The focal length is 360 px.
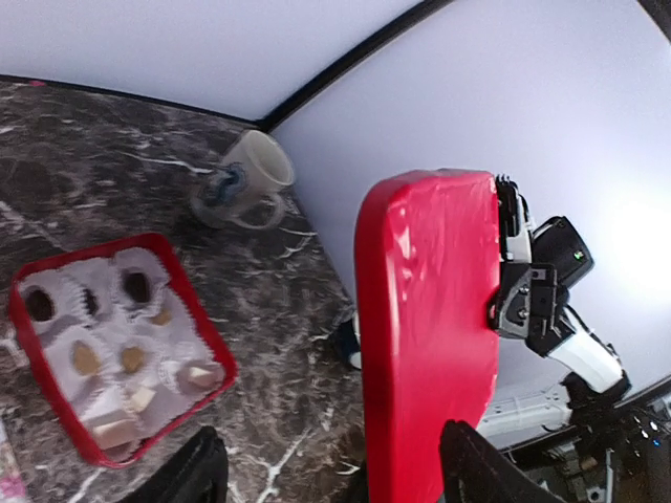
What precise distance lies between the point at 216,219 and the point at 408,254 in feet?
1.435

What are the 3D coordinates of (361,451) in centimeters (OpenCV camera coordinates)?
(5.8, 33.3, 54.1)

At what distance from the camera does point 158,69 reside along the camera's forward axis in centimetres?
51.7

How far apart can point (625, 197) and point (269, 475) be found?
80.3cm

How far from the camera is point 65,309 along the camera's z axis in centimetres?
27.2

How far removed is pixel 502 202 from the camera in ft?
0.924

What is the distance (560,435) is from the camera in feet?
2.113

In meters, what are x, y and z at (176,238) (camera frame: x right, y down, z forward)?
(-0.203, -0.020, 0.458)

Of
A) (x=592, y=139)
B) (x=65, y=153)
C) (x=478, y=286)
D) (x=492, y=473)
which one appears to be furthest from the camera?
(x=592, y=139)

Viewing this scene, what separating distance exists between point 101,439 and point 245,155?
0.361 metres

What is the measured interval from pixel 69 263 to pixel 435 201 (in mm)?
325

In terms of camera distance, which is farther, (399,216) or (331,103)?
(331,103)

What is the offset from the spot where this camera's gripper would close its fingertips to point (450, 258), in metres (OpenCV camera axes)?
(0.052, -0.052, 0.060)

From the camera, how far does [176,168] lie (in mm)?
517

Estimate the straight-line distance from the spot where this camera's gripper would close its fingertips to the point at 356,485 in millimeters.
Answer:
507

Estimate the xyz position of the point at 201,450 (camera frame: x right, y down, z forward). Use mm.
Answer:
(-30, 48, 75)

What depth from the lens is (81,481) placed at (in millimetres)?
216

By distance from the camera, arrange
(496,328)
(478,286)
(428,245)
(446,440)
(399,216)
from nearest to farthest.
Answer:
(446,440) < (399,216) < (428,245) < (478,286) < (496,328)

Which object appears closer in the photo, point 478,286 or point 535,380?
point 478,286

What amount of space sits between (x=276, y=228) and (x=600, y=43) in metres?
0.802

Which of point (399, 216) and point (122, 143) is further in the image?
point (122, 143)

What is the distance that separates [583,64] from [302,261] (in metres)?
0.731

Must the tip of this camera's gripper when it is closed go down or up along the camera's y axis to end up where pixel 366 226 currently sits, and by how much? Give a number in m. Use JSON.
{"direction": "up", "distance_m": 0.062}

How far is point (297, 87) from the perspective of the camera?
2.668 feet

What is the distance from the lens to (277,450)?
1.352 ft

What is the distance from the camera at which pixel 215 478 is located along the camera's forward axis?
0.264 feet

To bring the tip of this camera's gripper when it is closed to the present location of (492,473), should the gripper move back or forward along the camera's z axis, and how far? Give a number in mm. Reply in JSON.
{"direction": "back", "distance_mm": 31}
